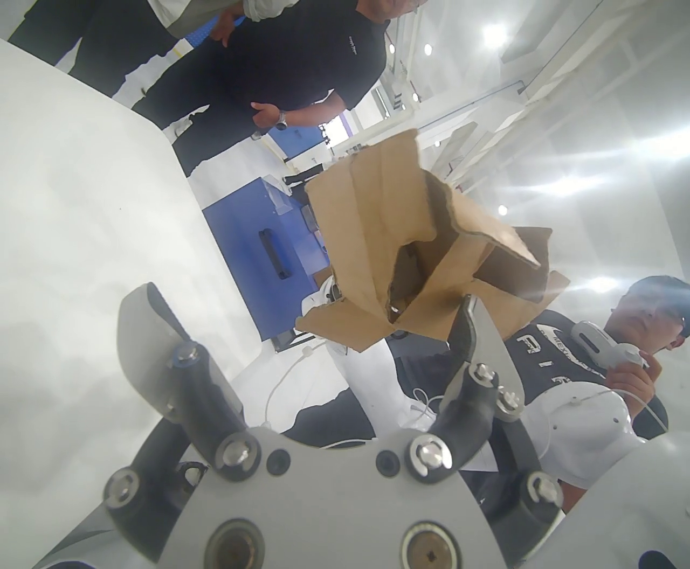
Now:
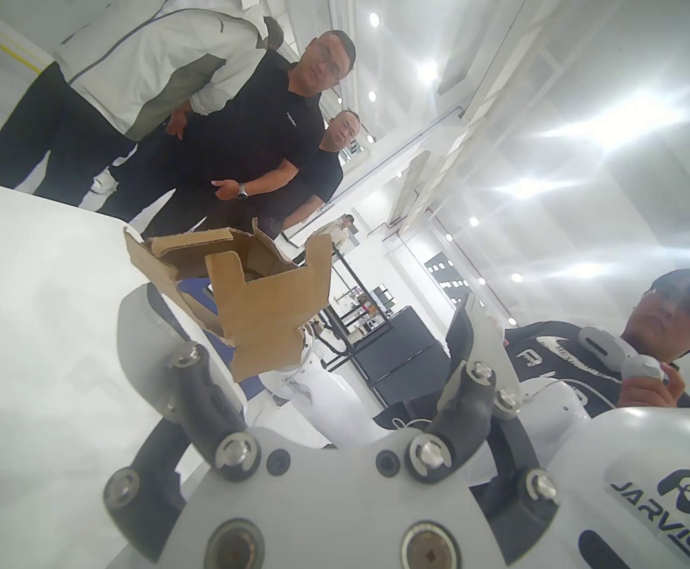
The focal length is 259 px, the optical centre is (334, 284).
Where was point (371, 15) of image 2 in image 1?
out of view
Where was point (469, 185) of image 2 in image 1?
[508, 169]
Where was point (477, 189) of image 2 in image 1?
[516, 176]
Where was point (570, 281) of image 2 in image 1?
[582, 291]
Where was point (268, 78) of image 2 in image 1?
out of view
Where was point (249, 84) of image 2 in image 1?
out of view
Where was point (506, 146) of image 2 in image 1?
[559, 135]
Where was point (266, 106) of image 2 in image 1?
[327, 25]
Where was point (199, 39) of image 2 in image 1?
out of view
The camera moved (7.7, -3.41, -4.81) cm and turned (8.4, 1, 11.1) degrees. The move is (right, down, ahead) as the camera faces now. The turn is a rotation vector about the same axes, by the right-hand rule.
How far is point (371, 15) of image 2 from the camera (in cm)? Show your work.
In image 1: out of view, so can't triangulate
Depth by eye ≈ 418.7 cm
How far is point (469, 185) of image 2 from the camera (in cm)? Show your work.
In image 1: (508, 169)
Lens distortion: small
Corrected for the turn = (508, 169) rotated by (-8.4, -1, -11.1) degrees = (472, 185)
Parallax in x = 472 - 469 = 3 px, too small to triangulate
Depth by eye ≈ 587.8 cm
